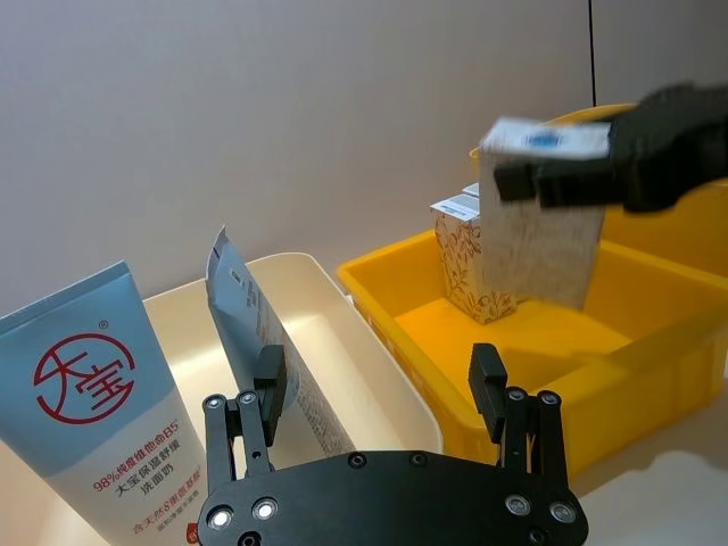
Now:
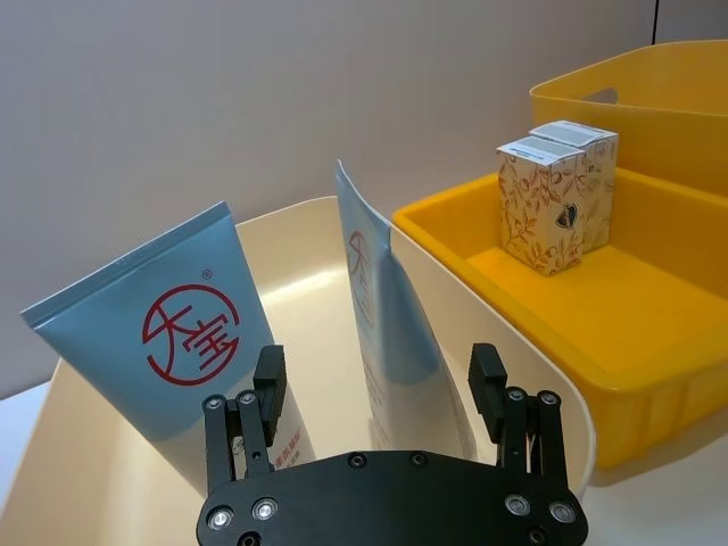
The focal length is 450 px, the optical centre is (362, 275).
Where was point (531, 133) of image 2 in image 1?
[464, 191]
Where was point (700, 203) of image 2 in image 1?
[606, 252]
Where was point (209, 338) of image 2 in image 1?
[104, 381]
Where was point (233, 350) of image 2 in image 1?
[128, 393]
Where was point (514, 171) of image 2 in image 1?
[445, 226]
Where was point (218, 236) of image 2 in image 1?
[118, 290]
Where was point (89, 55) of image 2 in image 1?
[63, 136]
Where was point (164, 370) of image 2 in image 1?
[54, 409]
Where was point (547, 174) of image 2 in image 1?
[468, 229]
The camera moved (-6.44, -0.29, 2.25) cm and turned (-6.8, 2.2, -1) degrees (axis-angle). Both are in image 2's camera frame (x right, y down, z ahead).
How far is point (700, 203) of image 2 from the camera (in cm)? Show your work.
Match in image 1: (606, 252)
Lens distortion: small
With the camera's turn undone = (606, 252) rotated by (6.8, -2.2, 1) degrees = (588, 203)
Disparity in x = 588 - 700 = -112 px
Pixels from centre = 588 - 362 = 226 px
Depth = (focal length * move right - pixels from centre * move ahead) / disparity = (450 * (-6.44) - 226 * 2.25) / (-112) = (-2898 - 508.5) / (-112) = -3406.5 / (-112) = 30.4 cm
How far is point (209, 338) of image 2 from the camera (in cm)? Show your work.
Match in image 1: (104, 381)
Lens distortion: small
With the camera's turn undone = (104, 381) rotated by (6.8, -2.2, 1) degrees = (85, 323)
Disparity in x = 85 - 209 = -124 px
Pixels from centre = 85 - 362 = -277 px
Depth = (focal length * move right - pixels from centre * move ahead) / disparity = (450 * (-6.44) - (-277) * 2.25) / (-124) = (-2898 - (-623.25)) / (-124) = -2274.75 / (-124) = 18.3 cm
